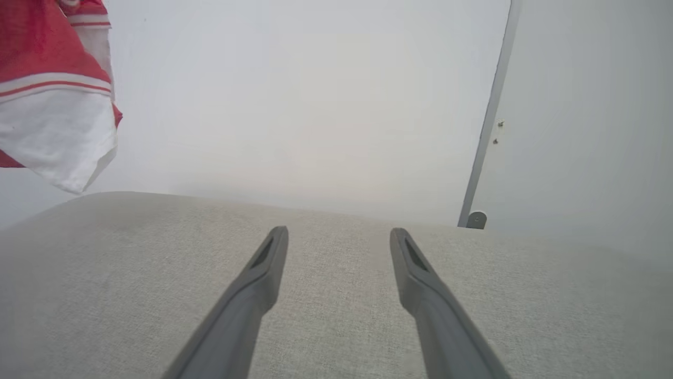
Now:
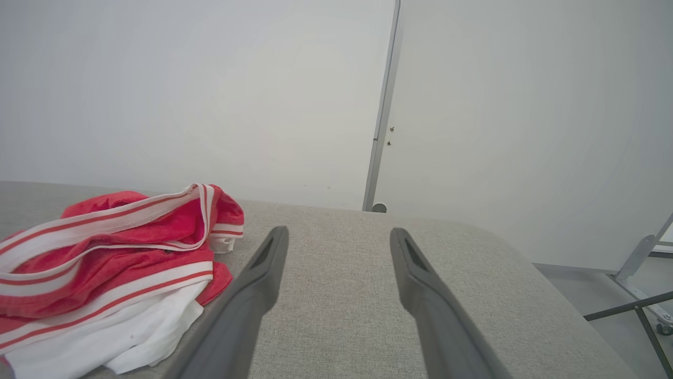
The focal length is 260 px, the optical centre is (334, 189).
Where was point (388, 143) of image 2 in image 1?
[494, 141]
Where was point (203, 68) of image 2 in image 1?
[287, 71]
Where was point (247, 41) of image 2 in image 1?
[333, 37]
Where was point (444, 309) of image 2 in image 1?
on the gripper
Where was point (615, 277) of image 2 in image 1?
out of view
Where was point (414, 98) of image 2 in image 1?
[532, 84]
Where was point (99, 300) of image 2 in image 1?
hidden
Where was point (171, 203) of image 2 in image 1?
hidden
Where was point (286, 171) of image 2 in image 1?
[372, 176]
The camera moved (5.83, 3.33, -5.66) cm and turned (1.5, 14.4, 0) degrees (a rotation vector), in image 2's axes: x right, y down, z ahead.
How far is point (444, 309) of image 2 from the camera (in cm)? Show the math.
Same point in image 1: it moves with the camera, so can't triangulate
Depth ≈ 6.7 cm
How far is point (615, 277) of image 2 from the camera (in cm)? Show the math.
Same point in image 1: out of view, so can't triangulate
Depth ≈ 92.2 cm
